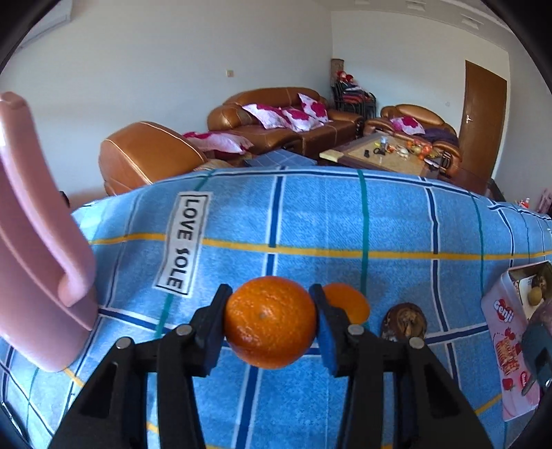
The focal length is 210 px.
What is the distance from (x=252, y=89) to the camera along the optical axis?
2.177 meters

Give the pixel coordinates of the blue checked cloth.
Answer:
(310, 221)

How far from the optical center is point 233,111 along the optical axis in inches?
73.40

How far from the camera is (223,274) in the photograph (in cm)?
16.4

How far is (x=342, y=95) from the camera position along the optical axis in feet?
9.478

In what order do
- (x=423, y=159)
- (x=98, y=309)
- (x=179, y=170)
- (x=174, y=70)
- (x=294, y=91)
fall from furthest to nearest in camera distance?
(x=294, y=91) > (x=174, y=70) > (x=423, y=159) > (x=179, y=170) > (x=98, y=309)

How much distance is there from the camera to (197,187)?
0.648ft

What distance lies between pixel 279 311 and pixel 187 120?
2.306 meters

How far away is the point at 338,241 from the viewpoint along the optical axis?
16.9cm

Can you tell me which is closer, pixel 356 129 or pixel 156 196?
pixel 156 196

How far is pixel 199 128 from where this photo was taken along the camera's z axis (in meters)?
1.980

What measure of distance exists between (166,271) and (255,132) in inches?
69.89

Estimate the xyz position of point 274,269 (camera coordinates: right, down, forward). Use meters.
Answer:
(0.004, 0.026, 0.167)

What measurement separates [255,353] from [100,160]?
164.0cm

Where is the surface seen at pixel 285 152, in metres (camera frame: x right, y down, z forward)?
(0.101, -0.549, 1.309)

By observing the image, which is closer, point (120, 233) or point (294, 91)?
point (120, 233)

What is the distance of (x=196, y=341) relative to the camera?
0.076m

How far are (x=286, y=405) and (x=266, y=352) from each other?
0.194 ft

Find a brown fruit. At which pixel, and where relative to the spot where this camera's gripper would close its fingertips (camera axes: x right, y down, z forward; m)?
(404, 322), offset (0.094, 0.025, -0.015)
